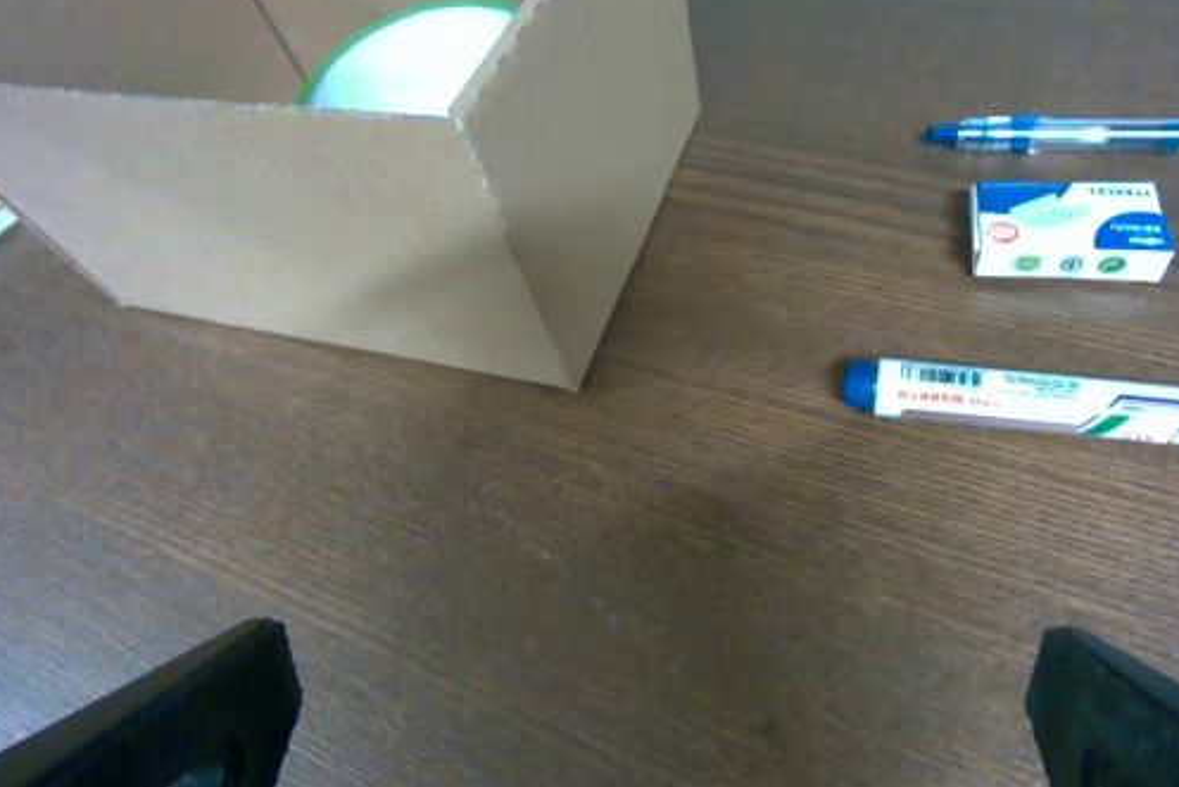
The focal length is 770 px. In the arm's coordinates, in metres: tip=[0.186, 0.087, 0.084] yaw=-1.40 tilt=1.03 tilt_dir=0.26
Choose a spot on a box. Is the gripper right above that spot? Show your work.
Box: at (412, 236)
Going straight down, the gripper lands at: (731, 765)
Offset right in the picture: about -0.068 m
Offset up in the picture: about 0.109 m
Picture right, in the arm's axes = (cos(yaw), sin(yaw)) = (cos(-1.40), sin(-1.40)) = (0.170, -0.985)
Picture up, in the arm's axes = (-sin(yaw), cos(yaw)) = (0.985, 0.170)
Move = offset right * picture right + offset up * picture up = -0.068 * (0.170, -0.985) + 0.109 * (0.985, 0.170) = (0.096, 0.086) m
Target = tip + move = (0.186, 0.087) + (0.096, 0.086) = (0.282, 0.173) m
Distance to move = sqrt(0.096^2 + 0.086^2) = 0.129 m
Lined up (within 0.02 m)? 0.129 >= 0.02, so no
